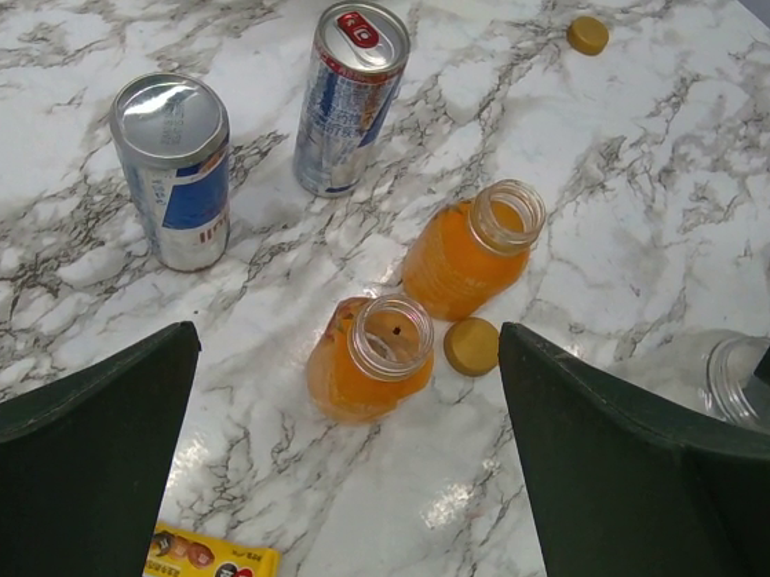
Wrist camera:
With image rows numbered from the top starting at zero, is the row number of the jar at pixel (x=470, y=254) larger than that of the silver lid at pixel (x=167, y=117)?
yes
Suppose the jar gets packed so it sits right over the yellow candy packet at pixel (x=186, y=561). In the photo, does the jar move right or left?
left
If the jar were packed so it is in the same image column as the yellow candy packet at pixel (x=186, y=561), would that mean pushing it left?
yes
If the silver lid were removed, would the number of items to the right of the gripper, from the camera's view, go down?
no
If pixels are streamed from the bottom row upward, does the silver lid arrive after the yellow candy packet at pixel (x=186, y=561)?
yes
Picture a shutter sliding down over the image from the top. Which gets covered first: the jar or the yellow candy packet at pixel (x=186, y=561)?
the jar
